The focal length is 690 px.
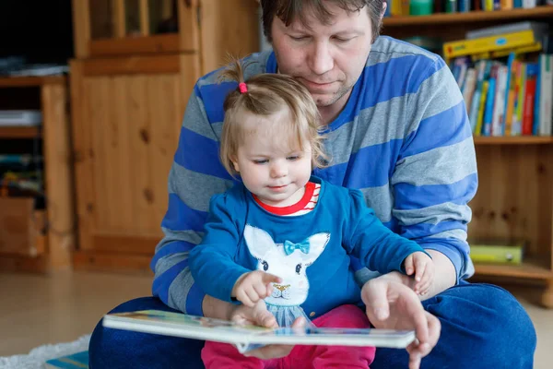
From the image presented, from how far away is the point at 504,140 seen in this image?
2.25 m

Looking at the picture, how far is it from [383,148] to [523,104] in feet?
3.76

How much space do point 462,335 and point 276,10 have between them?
2.08 ft

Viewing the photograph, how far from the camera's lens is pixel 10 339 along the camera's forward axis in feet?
6.64

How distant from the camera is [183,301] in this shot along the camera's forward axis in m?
1.24

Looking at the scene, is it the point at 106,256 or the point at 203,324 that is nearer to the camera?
the point at 203,324

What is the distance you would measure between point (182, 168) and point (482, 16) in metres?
1.28

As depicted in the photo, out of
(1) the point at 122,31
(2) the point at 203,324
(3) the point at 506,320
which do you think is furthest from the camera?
(1) the point at 122,31

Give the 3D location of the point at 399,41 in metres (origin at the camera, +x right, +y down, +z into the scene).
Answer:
(0.25, -0.29, 1.41)

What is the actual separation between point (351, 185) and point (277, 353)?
16.2 inches

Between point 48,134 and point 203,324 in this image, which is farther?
point 48,134

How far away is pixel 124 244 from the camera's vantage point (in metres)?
2.81

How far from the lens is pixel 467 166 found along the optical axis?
1.31 metres

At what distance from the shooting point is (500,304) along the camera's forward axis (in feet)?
3.79

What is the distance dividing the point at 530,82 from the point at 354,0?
1290 millimetres

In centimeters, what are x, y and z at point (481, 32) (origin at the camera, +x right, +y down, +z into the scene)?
(68, -50, 229)

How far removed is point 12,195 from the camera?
2.94 metres

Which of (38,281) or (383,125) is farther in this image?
(38,281)

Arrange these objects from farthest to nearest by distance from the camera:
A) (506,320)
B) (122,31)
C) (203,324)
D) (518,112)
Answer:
(122,31) > (518,112) > (506,320) > (203,324)

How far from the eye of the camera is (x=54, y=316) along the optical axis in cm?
225

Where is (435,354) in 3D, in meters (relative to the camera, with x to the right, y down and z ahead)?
(0.26, 0.28, 1.13)

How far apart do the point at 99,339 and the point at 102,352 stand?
3 cm

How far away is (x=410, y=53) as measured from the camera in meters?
1.35
